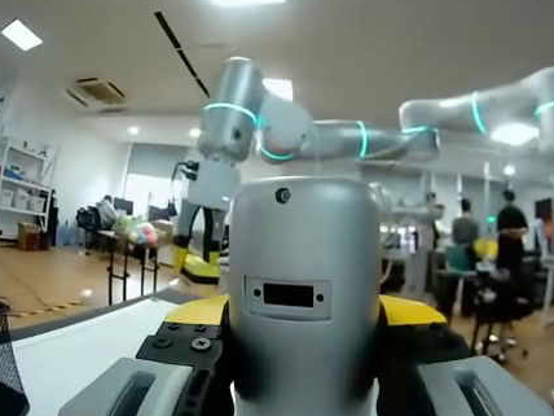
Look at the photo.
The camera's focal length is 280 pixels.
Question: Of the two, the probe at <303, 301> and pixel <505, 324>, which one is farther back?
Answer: pixel <505, 324>

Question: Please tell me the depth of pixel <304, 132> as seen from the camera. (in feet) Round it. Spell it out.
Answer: two feet

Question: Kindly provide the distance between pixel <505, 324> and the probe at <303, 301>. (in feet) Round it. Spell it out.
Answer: nine feet

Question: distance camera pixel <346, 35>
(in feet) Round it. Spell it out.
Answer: seven feet

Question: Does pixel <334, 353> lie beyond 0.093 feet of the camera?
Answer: yes

